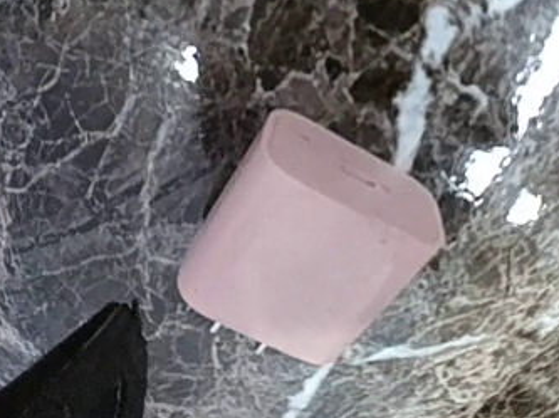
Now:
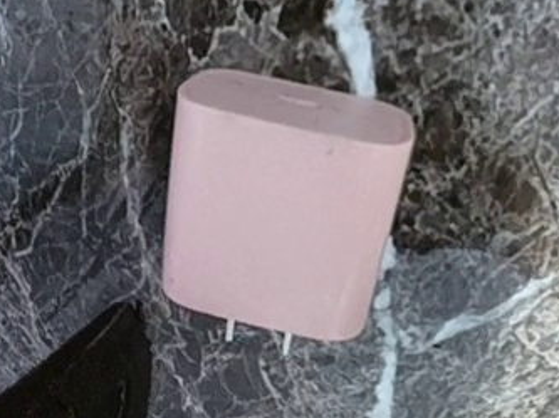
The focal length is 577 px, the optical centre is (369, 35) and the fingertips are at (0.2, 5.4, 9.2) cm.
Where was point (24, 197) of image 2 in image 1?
[34, 145]
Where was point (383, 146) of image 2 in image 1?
[422, 244]
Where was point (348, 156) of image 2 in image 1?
[394, 246]
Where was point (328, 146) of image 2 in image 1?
[383, 236]
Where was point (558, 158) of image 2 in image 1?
[527, 256]
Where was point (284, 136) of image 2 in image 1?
[351, 221]
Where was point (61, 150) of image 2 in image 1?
[91, 119]
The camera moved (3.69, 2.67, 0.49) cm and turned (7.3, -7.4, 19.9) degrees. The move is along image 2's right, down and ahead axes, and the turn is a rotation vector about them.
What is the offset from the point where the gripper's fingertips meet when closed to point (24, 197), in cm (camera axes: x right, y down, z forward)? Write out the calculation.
Same point in image 1: (34, 145)
Lens distortion: too large to triangulate
Estimated depth ≈ 12.4 cm
Right of the camera ≈ -8.7 cm
Down from the camera ≈ 4.1 cm
Offset = (right, down, depth) - fingertips = (-8.7, 4.1, 12.4) - (0.2, 5.4, 9.2) = (-8.9, -1.3, 3.2) cm
Would closing now pinch that exact spot? no
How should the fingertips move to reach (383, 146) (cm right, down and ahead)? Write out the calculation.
Same point in image 1: (422, 244)
Lens distortion: small
With the camera's turn undone = (422, 244) rotated by (-7.3, 7.4, -19.9) degrees = (590, 291)
Parallax in x = 590 - 383 = 207 px
Pixels from centre = 590 - 369 = 221 px
Depth = (focal length × move right - pixels from centre × move ahead) / parallax = (577 × 3.69 - 221 × 0.49) / 207 = (2129.13 - 108.29) / 207 = 2020.84 / 207 = 9.8 cm
Right of the camera = (x - centre x) × depth / focal length = (383 - 369) × 9.8 / 577 = 0.2 cm
Down from the camera = (y - centre y) × depth / focal length = (146 - 35) × 9.8 / 577 = 1.9 cm
Offset = (right, down, depth) - fingertips = (0.2, 1.9, 9.8) - (0.2, 5.4, 9.2) = (0.0, -3.5, 0.6) cm
Would closing now pinch that exact spot? no
